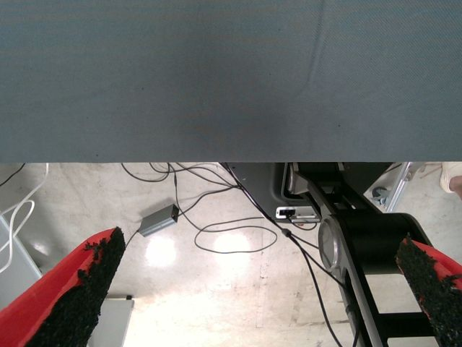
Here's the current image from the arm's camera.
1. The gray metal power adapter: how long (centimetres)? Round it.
24cm
